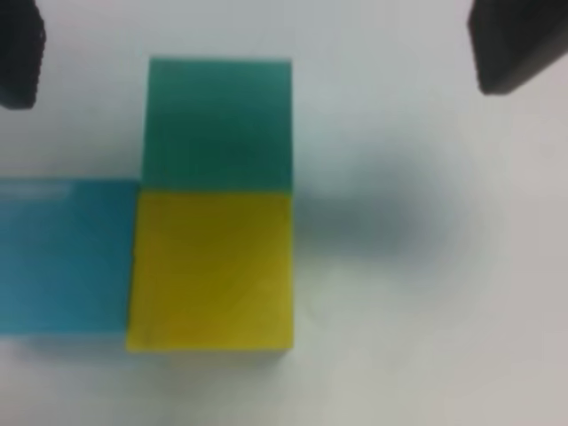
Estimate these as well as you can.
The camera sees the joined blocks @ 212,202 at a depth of 135mm.
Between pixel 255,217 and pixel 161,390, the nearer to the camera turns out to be pixel 255,217.
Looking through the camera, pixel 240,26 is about 194mm away.
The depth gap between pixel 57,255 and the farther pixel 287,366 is 34mm.
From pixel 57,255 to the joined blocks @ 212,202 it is 39mm.
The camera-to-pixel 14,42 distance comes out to 108mm.
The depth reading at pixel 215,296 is 130mm.
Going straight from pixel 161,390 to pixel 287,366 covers 37mm.
